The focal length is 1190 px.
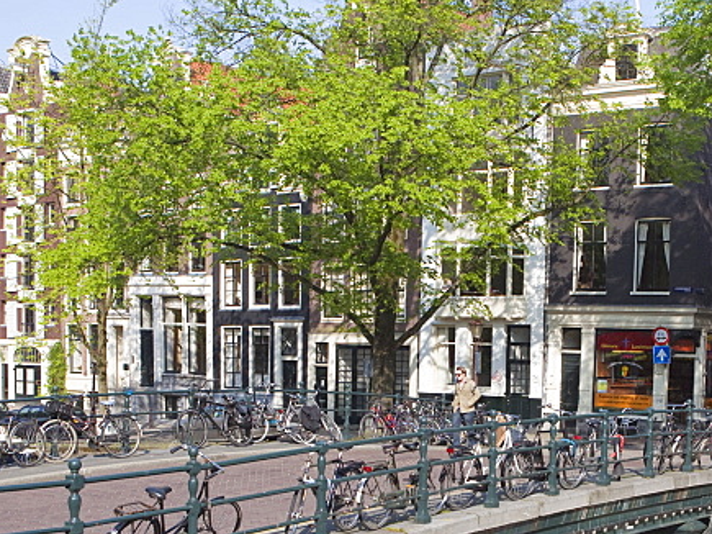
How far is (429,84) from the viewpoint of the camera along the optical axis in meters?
24.6

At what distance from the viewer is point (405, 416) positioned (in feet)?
74.8

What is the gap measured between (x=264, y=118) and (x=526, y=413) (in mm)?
10624

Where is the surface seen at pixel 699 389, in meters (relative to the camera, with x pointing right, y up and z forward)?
(9.90, -3.48, 33.34)

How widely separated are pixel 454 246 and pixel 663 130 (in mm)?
5348

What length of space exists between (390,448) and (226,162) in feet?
25.2

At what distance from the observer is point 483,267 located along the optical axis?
88.0ft

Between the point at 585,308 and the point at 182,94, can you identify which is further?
the point at 585,308

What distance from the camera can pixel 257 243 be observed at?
24.7m

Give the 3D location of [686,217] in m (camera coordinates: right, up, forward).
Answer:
(9.49, 1.47, 33.62)

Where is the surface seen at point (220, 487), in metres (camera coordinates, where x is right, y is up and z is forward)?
(-1.94, -3.18, 17.27)

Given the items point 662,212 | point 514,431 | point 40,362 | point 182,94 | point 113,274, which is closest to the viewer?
point 514,431

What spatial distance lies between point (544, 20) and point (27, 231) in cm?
2855

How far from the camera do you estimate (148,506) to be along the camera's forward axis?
1186 centimetres

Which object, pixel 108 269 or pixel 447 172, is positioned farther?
pixel 108 269

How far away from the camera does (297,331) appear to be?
4166 centimetres

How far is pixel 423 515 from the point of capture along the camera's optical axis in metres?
13.3

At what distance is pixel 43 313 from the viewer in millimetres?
34068

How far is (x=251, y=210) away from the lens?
23598mm

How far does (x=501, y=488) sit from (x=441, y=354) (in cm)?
2204

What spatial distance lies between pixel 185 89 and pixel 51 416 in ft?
22.5

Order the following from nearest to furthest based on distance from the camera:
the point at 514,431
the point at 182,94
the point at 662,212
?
1. the point at 514,431
2. the point at 182,94
3. the point at 662,212

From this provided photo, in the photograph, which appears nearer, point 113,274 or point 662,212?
point 113,274
